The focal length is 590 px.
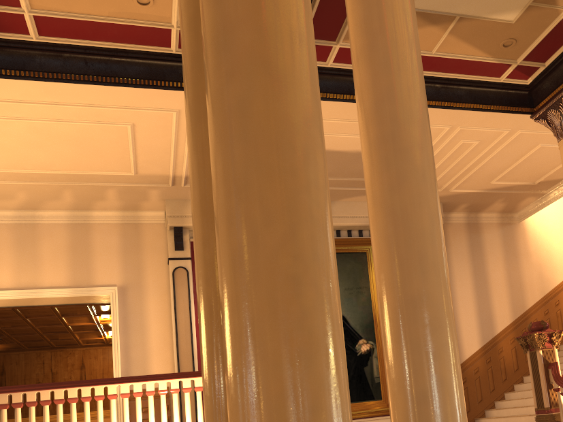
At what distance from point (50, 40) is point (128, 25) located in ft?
2.55

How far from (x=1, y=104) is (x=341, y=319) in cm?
707

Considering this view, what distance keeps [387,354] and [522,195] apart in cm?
1017

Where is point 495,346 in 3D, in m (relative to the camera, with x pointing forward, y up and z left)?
(11.62, -2.73, -4.44)

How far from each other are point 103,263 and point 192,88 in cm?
849

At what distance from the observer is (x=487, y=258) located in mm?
12306

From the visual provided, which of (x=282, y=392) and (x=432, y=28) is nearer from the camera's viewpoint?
(x=282, y=392)

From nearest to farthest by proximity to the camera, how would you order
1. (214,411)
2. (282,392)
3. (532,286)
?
1. (282,392)
2. (214,411)
3. (532,286)

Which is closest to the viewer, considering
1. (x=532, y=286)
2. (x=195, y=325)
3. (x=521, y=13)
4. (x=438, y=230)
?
(x=438, y=230)

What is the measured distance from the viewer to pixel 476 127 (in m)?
8.95

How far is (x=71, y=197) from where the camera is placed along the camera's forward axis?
10347mm

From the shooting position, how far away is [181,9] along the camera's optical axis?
2966mm

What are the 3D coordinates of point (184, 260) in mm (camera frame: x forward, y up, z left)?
(10662, -877, 1675)

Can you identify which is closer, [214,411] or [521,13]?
[214,411]

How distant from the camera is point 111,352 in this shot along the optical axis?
50.0 ft

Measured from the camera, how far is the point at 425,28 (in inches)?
260

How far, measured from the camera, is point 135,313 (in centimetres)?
1050

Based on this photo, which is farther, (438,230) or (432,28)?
(432,28)

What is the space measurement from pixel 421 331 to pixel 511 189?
9.75 metres

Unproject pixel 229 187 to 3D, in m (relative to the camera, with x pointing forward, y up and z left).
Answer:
(1.74, 0.06, 0.15)

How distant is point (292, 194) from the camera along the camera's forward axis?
5.55ft

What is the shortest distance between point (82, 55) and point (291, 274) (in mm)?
5668

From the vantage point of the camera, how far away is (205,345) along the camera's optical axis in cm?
241
